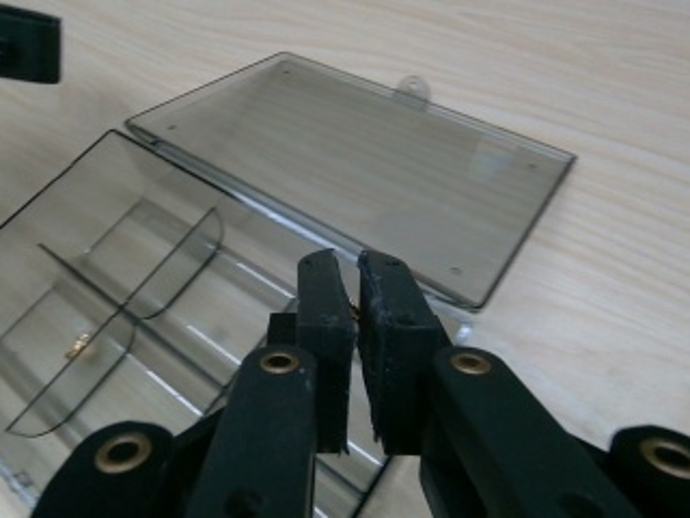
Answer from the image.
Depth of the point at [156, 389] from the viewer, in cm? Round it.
Approx. 19cm
